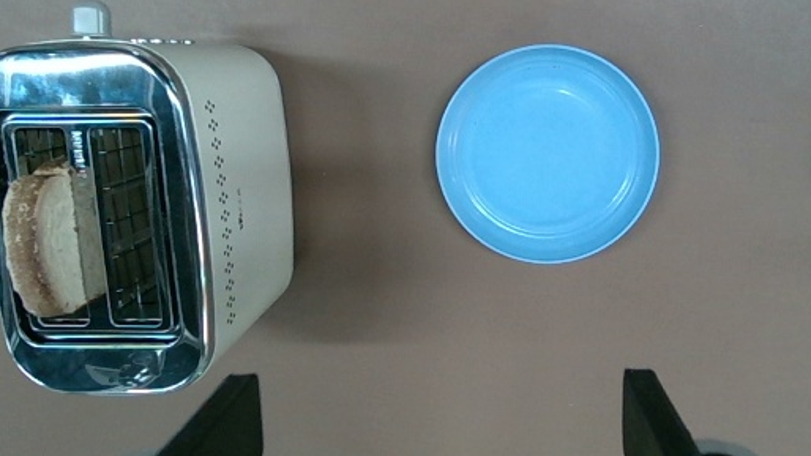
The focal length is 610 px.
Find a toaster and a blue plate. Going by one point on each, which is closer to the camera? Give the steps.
Toaster: at (169, 128), depth ≈ 39.7 cm
Blue plate: at (548, 133), depth ≈ 55.8 cm
Comparison: 39.7 < 55.8
Closer to the camera: toaster
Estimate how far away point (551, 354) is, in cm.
60.2
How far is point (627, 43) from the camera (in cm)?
55.1
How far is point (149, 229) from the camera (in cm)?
44.8
